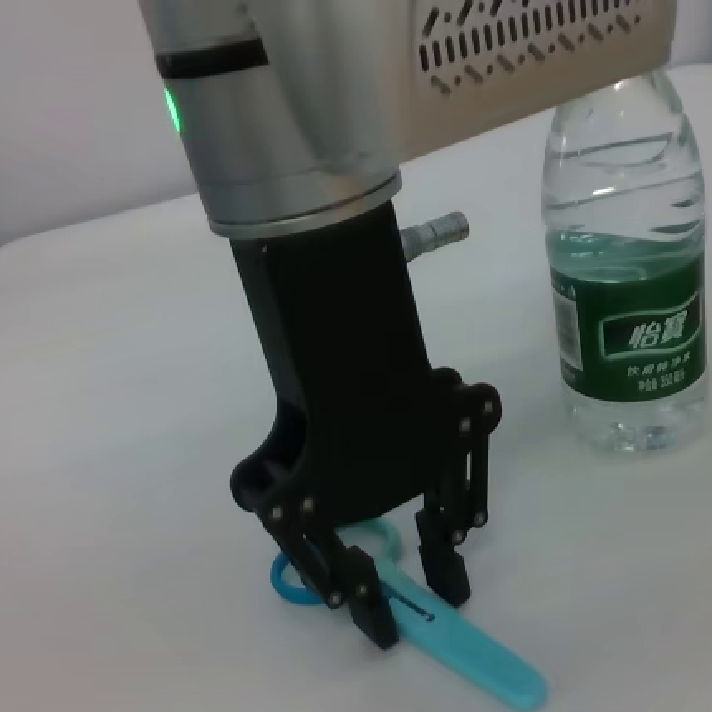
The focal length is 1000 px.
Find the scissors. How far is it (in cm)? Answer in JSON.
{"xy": [424, 620], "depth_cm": 34.5}
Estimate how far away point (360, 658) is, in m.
0.34
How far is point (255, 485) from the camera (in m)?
0.31
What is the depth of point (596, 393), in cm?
39.9
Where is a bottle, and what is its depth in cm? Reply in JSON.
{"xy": [623, 199], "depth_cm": 35.5}
